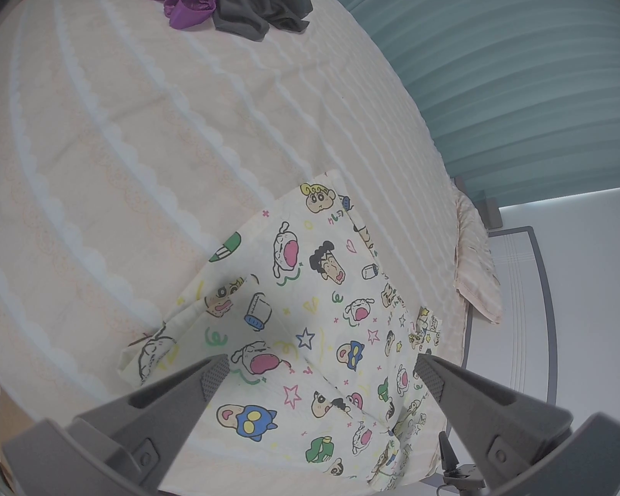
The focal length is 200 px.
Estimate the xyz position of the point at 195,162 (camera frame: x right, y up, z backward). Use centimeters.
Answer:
(-10.8, 8.2, -16.9)

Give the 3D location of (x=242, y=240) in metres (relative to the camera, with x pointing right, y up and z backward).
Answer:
(-0.064, 0.008, -0.187)

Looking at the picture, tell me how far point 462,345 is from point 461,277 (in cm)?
34.7

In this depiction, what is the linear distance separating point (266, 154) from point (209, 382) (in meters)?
0.224

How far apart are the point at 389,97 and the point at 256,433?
88.6cm

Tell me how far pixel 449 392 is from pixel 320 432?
213 millimetres

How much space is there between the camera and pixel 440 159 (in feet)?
3.018

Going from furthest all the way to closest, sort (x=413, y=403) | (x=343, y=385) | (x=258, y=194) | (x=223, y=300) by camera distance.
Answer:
1. (x=413, y=403)
2. (x=343, y=385)
3. (x=258, y=194)
4. (x=223, y=300)

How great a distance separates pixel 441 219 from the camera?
0.666 metres

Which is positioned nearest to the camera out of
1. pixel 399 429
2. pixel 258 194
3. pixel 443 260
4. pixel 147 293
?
pixel 147 293

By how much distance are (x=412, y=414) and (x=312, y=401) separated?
1.035ft

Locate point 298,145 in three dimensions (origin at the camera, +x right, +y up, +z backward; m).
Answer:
(-0.017, 0.139, -0.255)

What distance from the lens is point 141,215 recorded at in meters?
0.134

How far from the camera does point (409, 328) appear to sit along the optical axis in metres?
0.368

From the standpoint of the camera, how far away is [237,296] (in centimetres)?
17.3

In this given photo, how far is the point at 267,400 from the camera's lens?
152 mm

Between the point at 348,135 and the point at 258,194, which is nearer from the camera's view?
the point at 258,194

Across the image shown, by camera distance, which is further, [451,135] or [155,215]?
[451,135]

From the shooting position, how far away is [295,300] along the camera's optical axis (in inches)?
8.38

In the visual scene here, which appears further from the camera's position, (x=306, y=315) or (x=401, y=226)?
(x=401, y=226)

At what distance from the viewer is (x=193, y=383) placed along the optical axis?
2.41 inches

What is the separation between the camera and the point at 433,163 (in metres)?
0.769

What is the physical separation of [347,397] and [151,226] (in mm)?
308
